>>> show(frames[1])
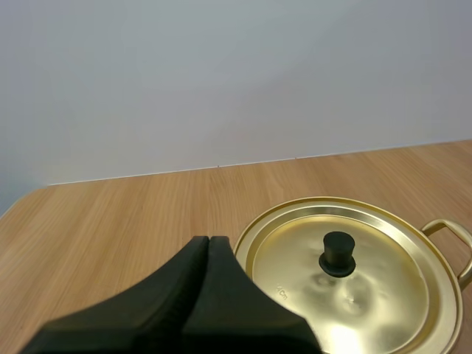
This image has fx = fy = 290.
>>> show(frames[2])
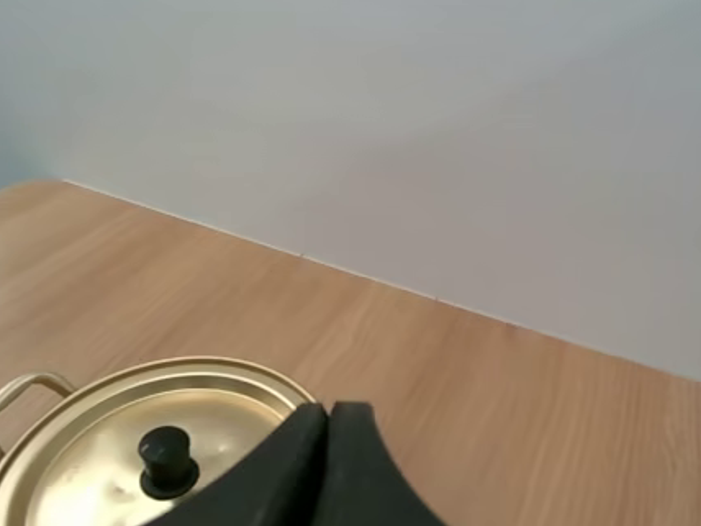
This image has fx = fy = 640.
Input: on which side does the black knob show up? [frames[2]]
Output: left
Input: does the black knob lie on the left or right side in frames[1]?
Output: right
